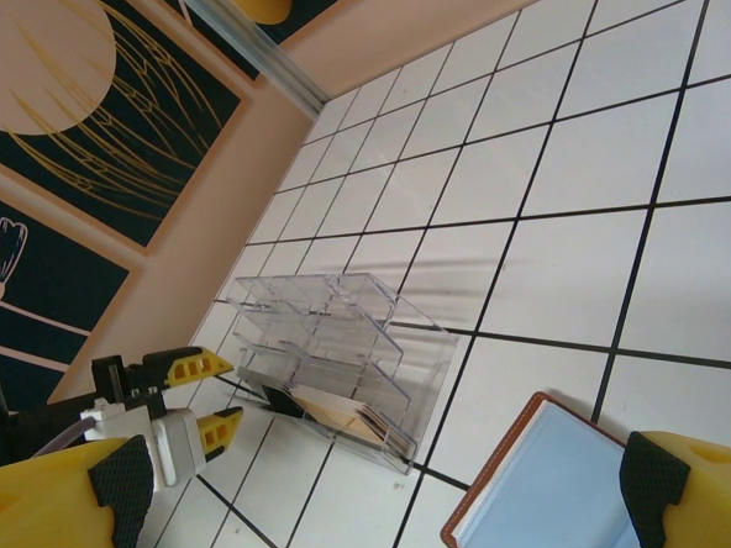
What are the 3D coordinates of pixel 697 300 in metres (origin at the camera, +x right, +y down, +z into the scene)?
(0.176, 0.014, 0.253)

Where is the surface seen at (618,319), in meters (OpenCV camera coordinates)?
(0.147, 0.026, 0.278)

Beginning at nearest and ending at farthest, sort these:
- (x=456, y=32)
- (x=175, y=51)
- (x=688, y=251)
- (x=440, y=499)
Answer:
1. (x=688, y=251)
2. (x=440, y=499)
3. (x=456, y=32)
4. (x=175, y=51)

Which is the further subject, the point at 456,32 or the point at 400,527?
the point at 456,32

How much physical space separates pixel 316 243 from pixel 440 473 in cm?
35.2

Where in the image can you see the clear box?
[337,343]

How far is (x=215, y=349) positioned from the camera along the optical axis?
651 millimetres

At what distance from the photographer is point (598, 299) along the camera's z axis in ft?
0.965

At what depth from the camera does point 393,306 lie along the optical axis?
16.65 inches

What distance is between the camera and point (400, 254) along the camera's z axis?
46.5 cm

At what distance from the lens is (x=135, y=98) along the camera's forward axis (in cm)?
75.0

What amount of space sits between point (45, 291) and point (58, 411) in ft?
1.414

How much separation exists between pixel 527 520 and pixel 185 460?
0.199 meters

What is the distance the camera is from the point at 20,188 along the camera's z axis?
0.664 metres

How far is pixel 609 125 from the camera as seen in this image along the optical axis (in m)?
0.363

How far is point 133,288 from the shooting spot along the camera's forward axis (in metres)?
0.744

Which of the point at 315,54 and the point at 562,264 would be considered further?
the point at 315,54
